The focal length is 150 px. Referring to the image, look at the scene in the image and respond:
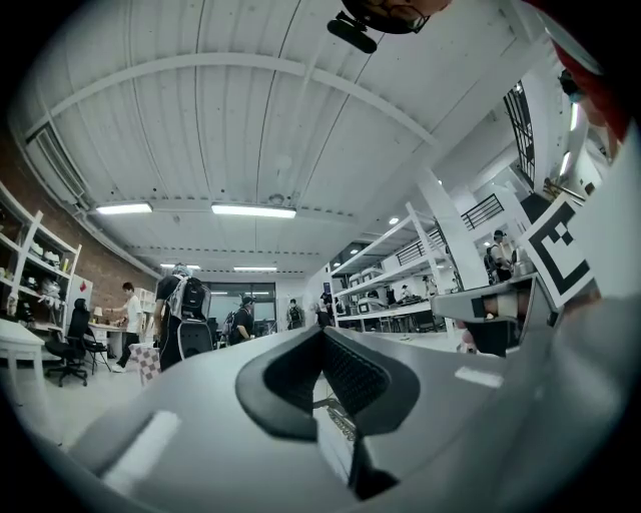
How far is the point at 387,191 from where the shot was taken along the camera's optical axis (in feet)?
8.07

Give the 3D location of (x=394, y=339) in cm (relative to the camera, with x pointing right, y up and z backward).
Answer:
(100.2, -115.3, -170.8)

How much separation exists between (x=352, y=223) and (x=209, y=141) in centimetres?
270.8

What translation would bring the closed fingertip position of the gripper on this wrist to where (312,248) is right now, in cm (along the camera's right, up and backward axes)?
(-17.1, 15.5, -421.8)

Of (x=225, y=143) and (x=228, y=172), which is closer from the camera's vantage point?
(x=225, y=143)

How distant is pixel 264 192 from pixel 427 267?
2.53m

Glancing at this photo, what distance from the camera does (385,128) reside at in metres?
1.44

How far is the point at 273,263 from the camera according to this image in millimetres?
4776

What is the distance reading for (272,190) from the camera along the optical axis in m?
2.20

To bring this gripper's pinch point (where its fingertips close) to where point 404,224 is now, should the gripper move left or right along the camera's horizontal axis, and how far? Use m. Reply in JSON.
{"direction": "right", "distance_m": 0.889}

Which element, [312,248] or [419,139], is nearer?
[419,139]

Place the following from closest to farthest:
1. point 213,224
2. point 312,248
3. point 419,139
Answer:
point 419,139 < point 213,224 < point 312,248

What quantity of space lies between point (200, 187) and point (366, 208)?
296.9 centimetres

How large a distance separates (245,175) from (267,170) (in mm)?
327

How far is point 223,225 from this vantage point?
2.79 metres

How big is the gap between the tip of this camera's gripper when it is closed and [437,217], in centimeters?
202.3

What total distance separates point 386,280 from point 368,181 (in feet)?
5.16

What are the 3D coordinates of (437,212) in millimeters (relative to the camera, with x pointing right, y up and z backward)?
(1414, 472, -1489)

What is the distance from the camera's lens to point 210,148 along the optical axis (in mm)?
1370

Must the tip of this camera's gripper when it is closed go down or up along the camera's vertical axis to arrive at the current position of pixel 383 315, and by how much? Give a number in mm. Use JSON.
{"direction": "down", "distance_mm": 707}

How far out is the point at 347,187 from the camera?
7.689 feet

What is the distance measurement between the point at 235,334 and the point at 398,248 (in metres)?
3.05

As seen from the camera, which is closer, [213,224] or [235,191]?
[235,191]

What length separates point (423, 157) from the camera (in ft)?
5.37

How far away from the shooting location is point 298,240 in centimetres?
378.8

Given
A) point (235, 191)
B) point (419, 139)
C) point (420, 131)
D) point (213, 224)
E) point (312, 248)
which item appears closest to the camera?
point (420, 131)

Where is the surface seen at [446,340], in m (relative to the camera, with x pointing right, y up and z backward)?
(1.240, -0.855, -1.073)
